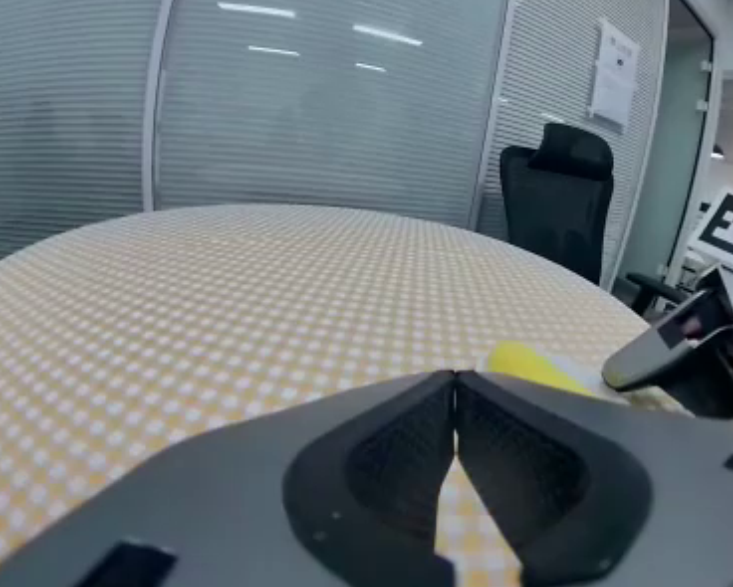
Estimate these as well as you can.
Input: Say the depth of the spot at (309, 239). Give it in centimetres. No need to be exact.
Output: Measured from the camera, the spot at (309, 239) is 58cm away.
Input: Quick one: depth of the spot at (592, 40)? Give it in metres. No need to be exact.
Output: The camera is separated from the spot at (592, 40) by 0.74m.
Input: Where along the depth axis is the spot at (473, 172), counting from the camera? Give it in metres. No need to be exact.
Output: The depth of the spot at (473, 172) is 0.96m.
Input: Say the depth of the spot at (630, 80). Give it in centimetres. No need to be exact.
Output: The camera is separated from the spot at (630, 80) by 84cm.
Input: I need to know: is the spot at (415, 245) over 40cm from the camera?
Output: yes
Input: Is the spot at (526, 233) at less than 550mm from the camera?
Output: no
